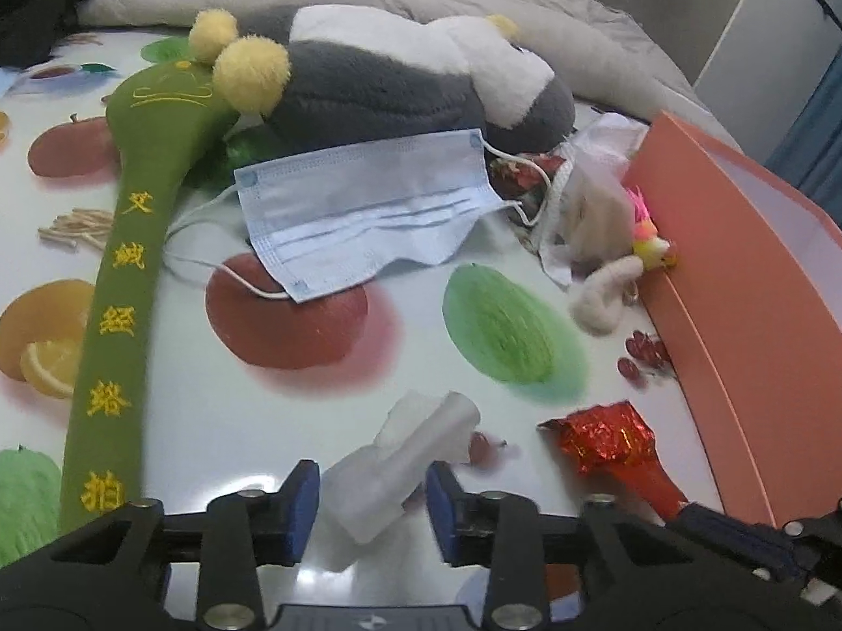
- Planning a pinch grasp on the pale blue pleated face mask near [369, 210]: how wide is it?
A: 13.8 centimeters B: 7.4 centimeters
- B
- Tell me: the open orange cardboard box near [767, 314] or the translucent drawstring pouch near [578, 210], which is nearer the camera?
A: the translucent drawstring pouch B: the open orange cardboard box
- B
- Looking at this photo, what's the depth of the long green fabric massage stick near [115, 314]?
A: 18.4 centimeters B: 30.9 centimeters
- A
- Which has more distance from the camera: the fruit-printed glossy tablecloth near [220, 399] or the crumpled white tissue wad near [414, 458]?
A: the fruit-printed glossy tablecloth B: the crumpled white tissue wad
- A
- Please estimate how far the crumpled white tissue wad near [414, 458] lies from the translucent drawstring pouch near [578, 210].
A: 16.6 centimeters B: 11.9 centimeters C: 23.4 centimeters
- C
